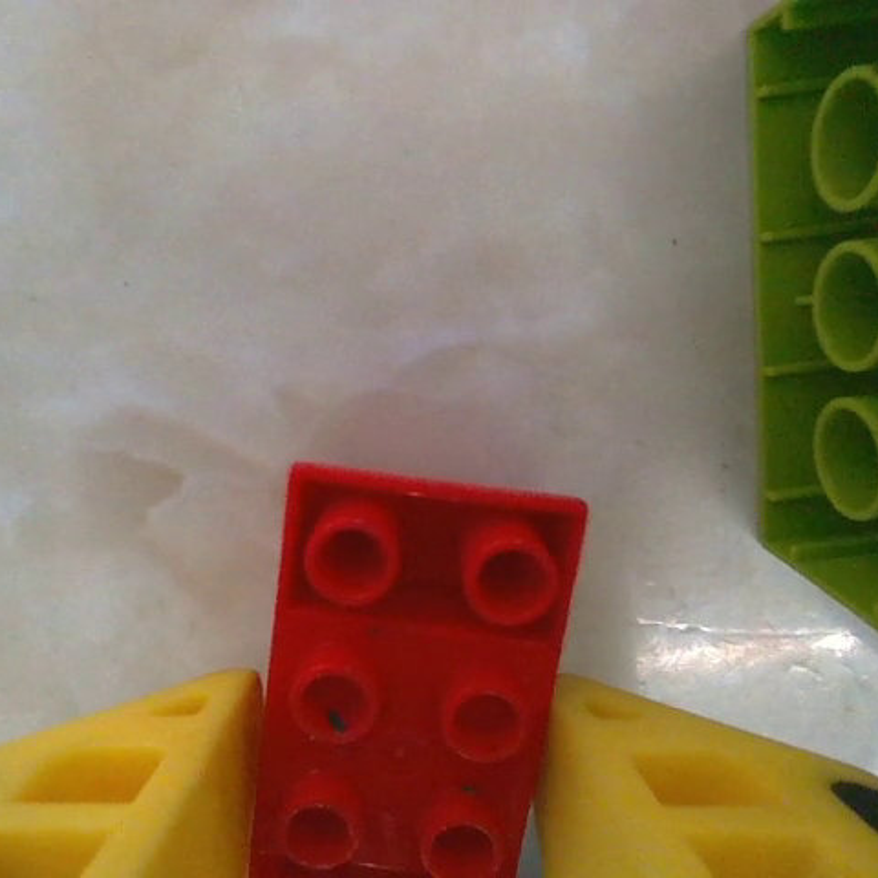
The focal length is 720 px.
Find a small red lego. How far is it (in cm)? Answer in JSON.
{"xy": [425, 595], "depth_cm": 8.1}
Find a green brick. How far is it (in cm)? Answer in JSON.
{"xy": [867, 92], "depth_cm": 6.8}
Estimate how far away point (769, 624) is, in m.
0.10
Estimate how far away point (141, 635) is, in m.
0.10
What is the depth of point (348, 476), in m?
0.08
